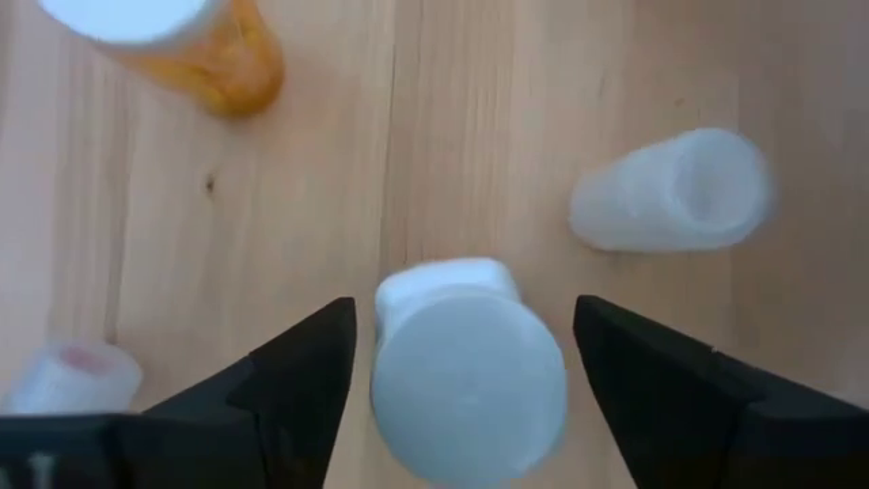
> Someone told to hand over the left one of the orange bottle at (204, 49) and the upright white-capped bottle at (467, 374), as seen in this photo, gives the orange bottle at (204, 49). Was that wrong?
no
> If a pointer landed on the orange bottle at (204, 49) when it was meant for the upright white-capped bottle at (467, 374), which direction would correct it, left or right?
right
